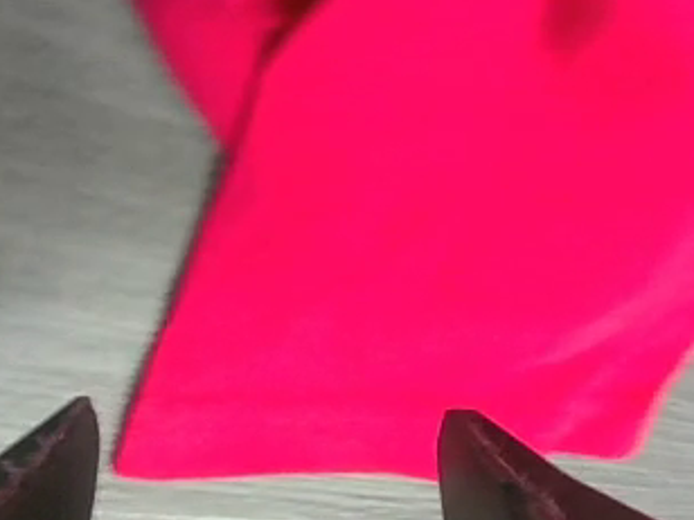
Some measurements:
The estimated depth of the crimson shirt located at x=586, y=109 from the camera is 185 millimetres.
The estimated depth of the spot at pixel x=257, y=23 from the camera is 154 millimetres.
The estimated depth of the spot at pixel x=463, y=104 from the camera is 179 millimetres.
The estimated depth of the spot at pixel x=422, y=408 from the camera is 225 millimetres.
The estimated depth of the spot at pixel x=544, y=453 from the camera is 260 millimetres.
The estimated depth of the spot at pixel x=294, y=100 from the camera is 163 millimetres.
